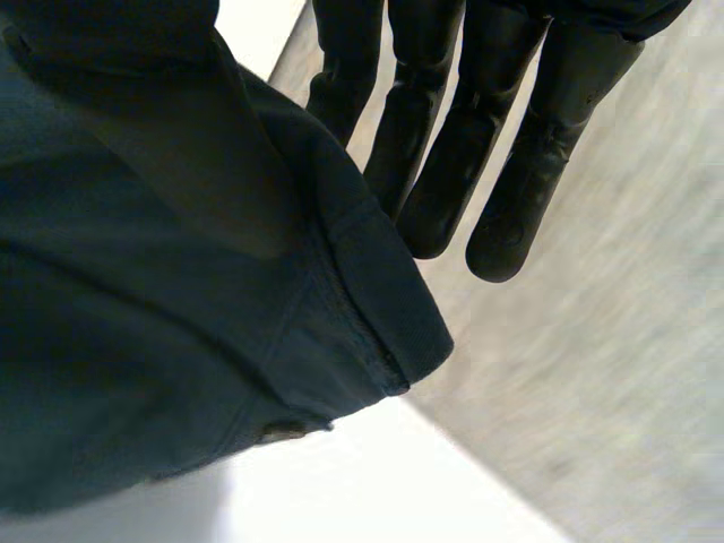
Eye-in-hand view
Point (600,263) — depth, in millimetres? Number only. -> 568
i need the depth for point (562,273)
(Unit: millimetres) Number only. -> 589
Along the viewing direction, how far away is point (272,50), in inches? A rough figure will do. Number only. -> 33
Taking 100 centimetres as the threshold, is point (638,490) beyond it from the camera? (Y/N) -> N
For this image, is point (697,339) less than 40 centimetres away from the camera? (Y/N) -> N
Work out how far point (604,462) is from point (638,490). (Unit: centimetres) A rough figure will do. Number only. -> 4
